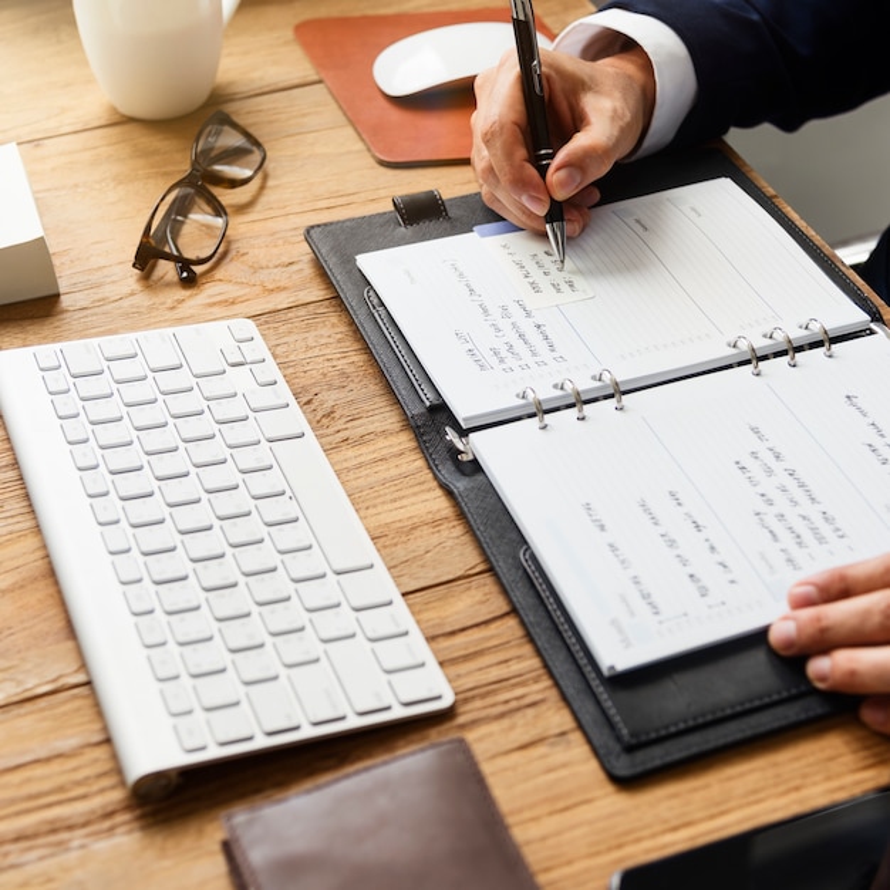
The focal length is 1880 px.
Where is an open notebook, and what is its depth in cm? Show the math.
Location: (643, 451)
Opposite edges: (476, 195), (784, 728)
Size in pixels = √((784 - 476)² + (728 - 195)²) = 616 px
Actual size ≈ 29.5 cm
Depth = focal length · actual size / size in pixels = 1880 · 29.5 / 616 = 90.0 cm
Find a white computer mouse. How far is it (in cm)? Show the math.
Location: (442, 57)
Opposite edges: (374, 77), (540, 34)
Size in pixels = √((540 - 374)² + (77 - 34)²) = 171 px
Actual size ≈ 10.4 cm
Depth = focal length · actual size / size in pixels = 1880 · 10.4 / 171 = 114.3 cm
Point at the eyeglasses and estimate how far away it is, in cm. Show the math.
Location: (195, 202)
Opposite edges: (142, 270), (240, 127)
Size in pixels = √((240 - 142)² + (270 - 127)²) = 173 px
Actual size ≈ 9.5 cm
Depth = focal length · actual size / size in pixels = 1880 · 9.5 / 173 = 103.2 cm
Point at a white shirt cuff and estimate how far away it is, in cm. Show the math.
Location: (660, 56)
Opposite edges: (593, 13), (687, 113)
Size in pixels = √((687 - 593)² + (113 - 13)²) = 137 px
Actual size ≈ 7.8 cm
Depth = focal length · actual size / size in pixels = 1880 · 7.8 / 137 = 107.0 cm
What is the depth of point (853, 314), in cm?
95.6
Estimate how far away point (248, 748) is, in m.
0.770
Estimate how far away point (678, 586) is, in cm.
82.3
